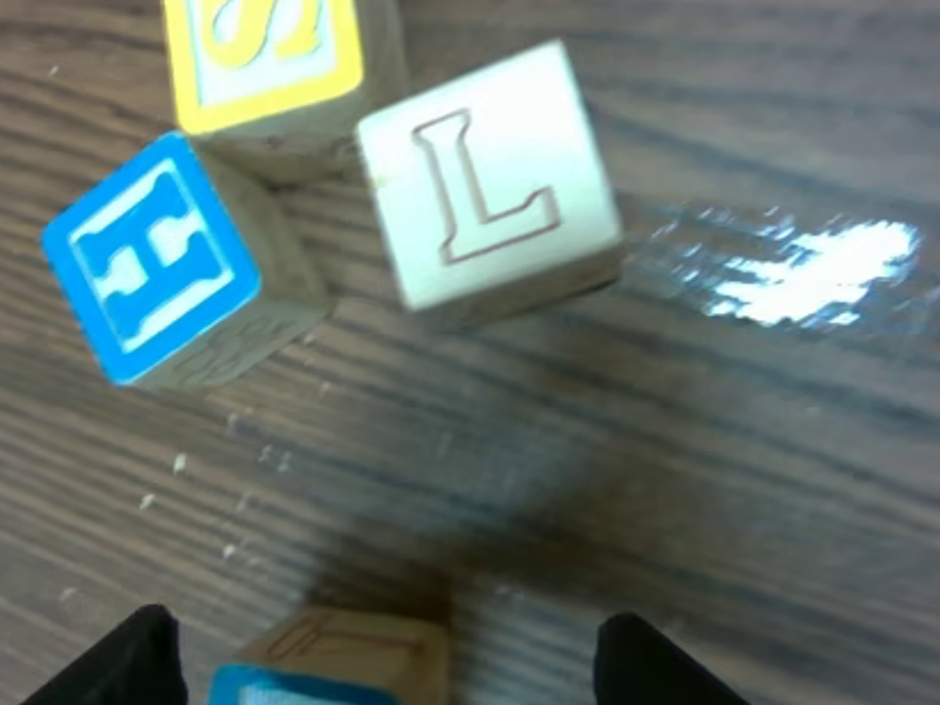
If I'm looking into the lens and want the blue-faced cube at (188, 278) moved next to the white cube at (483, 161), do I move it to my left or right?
Left
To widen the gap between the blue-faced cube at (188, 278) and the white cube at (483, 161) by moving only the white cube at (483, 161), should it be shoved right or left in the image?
Right
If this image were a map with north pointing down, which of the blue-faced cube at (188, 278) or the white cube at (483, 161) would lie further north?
The blue-faced cube
